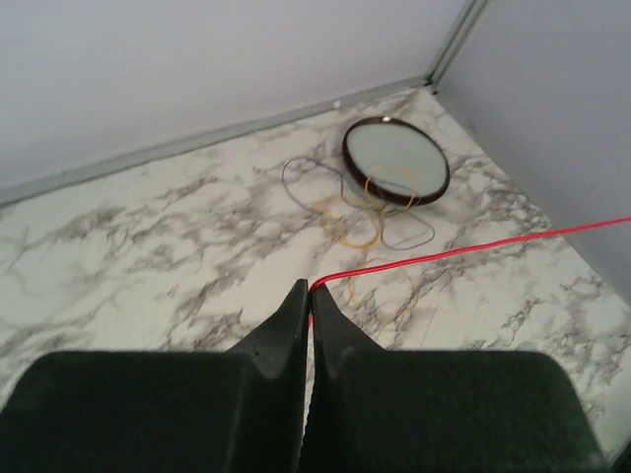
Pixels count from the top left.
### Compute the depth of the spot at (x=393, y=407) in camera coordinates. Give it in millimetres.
About 31 millimetres

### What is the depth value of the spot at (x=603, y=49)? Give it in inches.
About 25.1 inches

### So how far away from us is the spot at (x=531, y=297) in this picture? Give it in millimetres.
About 636 millimetres

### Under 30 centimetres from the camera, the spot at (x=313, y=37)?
No

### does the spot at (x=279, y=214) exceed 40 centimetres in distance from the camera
Yes

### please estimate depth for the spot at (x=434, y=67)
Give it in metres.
About 0.892 metres

